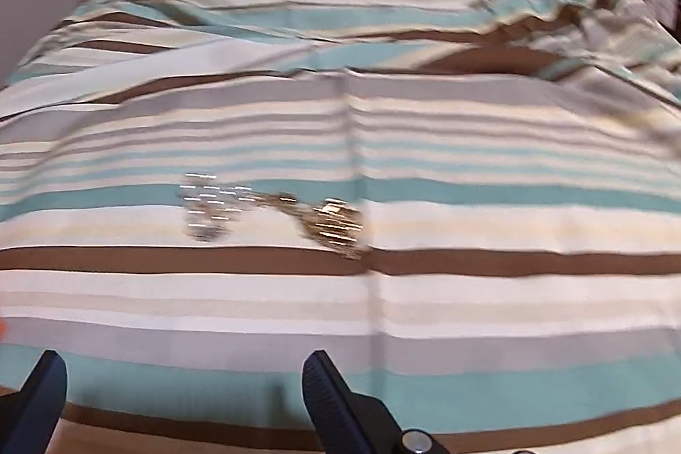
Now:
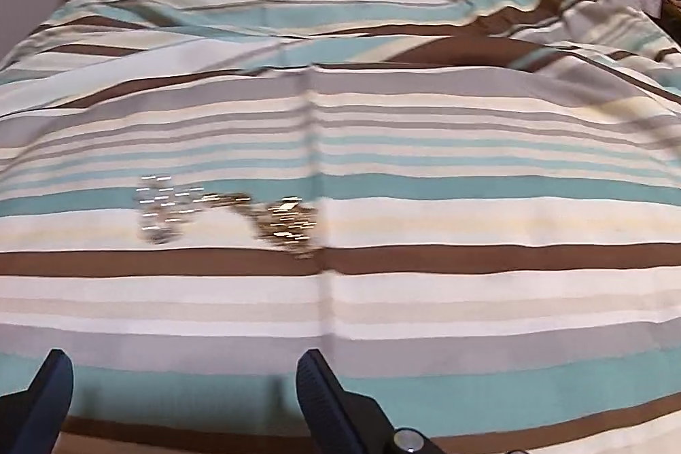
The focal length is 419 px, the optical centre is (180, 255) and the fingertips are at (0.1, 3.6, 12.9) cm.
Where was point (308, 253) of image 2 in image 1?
[354, 254]
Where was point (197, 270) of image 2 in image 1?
[246, 269]
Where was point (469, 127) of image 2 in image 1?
[500, 135]
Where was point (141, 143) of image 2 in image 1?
[180, 141]
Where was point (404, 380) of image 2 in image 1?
[449, 378]
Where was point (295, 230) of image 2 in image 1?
[341, 231]
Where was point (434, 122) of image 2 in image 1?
[467, 129]
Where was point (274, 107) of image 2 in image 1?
[311, 110]
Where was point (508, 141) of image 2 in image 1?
[536, 150]
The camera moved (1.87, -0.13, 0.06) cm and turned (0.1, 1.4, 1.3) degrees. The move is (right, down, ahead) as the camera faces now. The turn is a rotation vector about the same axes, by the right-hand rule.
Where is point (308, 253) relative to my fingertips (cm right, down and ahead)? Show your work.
In image 1: (354, 254)
Lens distortion: too large to triangulate
Depth ~ 18.9 cm
Right of the camera ~ 6.0 cm
Down from the camera ~ -0.1 cm
Offset = (right, down, depth) - fingertips = (6.0, -0.1, 18.9) - (0.1, 3.6, 12.9) = (5.9, -3.7, 6.0) cm
Between the fingers? no
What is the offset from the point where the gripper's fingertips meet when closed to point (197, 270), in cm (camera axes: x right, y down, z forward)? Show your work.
In image 1: (246, 269)
Lens distortion: small
Corrected for the turn = (246, 269) rotated by (-0.1, -1.4, -1.3) degrees = (236, 268)
Shift in x = 236 - 197 = 39 px
Pixels from centre = 236 - 180 = 56 px
Depth = (focal length * move right - pixels from centre * move ahead) / shift = (419 * 1.87 - 56 * 0.06) / 39 = (783.53 - 3.36) / 39 = 780.17 / 39 = 20.0 cm
Right of the camera = (x - centre x) * depth / focal length = (197 - 180) * 20.0 / 419 = 0.8 cm
Down from the camera = (y - centre y) * depth / focal length = (270 - 255) * 20.0 / 419 = 0.7 cm
Offset = (right, down, depth) - fingertips = (0.8, 0.7, 20.0) - (0.1, 3.6, 12.9) = (0.7, -2.9, 7.1) cm
Between the fingers? no
